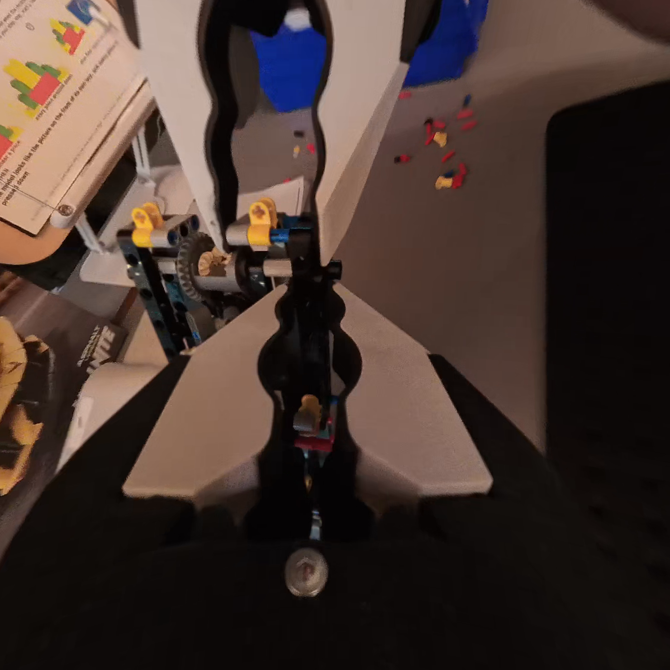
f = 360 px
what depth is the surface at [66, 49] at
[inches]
I'd estimate 14.3 inches.

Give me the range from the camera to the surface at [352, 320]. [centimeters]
Around 10.9 centimeters.

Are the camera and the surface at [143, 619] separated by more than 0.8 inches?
Yes.

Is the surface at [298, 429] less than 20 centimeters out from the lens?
Yes.

